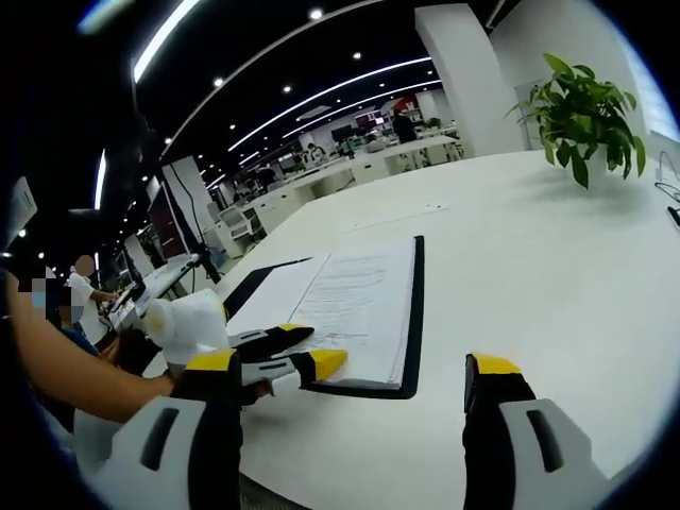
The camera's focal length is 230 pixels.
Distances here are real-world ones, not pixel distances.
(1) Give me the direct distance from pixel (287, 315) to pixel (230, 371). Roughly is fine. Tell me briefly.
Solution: The distance is about 280 millimetres.
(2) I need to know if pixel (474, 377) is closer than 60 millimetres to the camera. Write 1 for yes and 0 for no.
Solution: 0
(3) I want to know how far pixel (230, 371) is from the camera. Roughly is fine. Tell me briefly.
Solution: Somewhere near 78 millimetres.
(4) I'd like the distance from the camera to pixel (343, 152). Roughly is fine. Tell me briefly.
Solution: Close to 5387 millimetres.
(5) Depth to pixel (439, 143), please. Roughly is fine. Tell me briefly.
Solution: 2038 millimetres from the camera.
